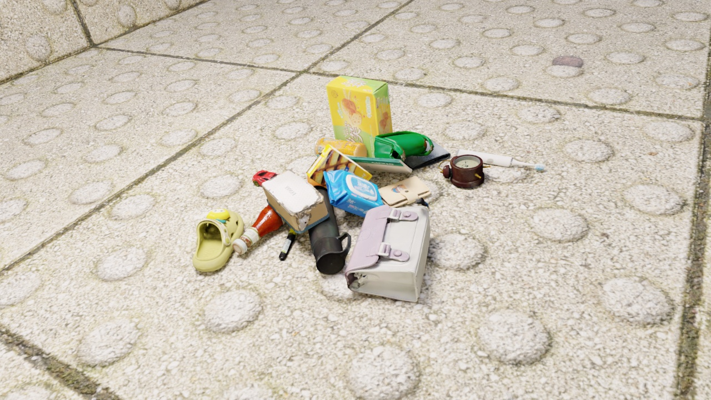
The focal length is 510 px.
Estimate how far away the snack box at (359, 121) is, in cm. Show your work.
Edge pixels: (368, 79), (368, 157)
True size ~ 20.9 cm
Size in the image = 157 - 79 = 78 px
Depth = focal length * true size / size in the image = 510 * 20.9 / 78 = 136.7 cm
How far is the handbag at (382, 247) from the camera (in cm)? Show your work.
Edge pixels: (387, 205), (387, 297)
True size ~ 18.5 cm
Size in the image = 297 - 205 = 92 px
Depth = focal length * true size / size in the image = 510 * 18.5 / 92 = 102.6 cm
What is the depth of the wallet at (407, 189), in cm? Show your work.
Edge pixels: (383, 200), (426, 185)
True size ~ 11.0 cm
Size in the image = sqrt((426 - 383)**2 + (200 - 185)**2) = 46 px
Depth = focal length * true size / size in the image = 510 * 11.0 / 46 = 122.0 cm
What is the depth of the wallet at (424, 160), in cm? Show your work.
Edge pixels: (410, 167), (443, 148)
True size ~ 10.5 cm
Size in the image = sqrt((443 - 410)**2 + (167 - 148)**2) = 38 px
Depth = focal length * true size / size in the image = 510 * 10.5 / 38 = 140.9 cm
